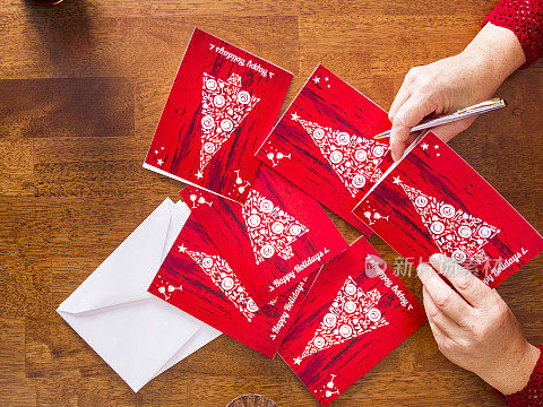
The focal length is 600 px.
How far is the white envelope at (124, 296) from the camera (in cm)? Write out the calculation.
Endpoints: (69, 326), (189, 209)
True span ≈ 27.8 cm
Span in the image = √((189 − 69)² + (326 − 209)²) = 168 px
Depth = focal length × true span ÷ span in the image = 600 × 27.8 ÷ 168 = 99.3 cm
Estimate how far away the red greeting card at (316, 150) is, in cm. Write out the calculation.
Endpoints: (258, 150), (373, 231)
True span ≈ 23.1 cm
Span in the image = √((373 − 258)² + (231 − 150)²) = 141 px
Depth = focal length × true span ÷ span in the image = 600 × 23.1 ÷ 141 = 98.3 cm
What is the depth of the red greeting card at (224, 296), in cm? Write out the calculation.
Endpoints: (168, 251), (294, 318)
True span ≈ 23.7 cm
Span in the image = √((294 − 168)² + (318 − 251)²) = 143 px
Depth = focal length × true span ÷ span in the image = 600 × 23.7 ÷ 143 = 99.4 cm
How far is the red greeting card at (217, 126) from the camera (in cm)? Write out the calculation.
Endpoints: (243, 49), (191, 185)
True span ≈ 24.0 cm
Span in the image = √((243 − 191)² + (185 − 49)²) = 146 px
Depth = focal length × true span ÷ span in the image = 600 × 24.0 ÷ 146 = 98.6 cm
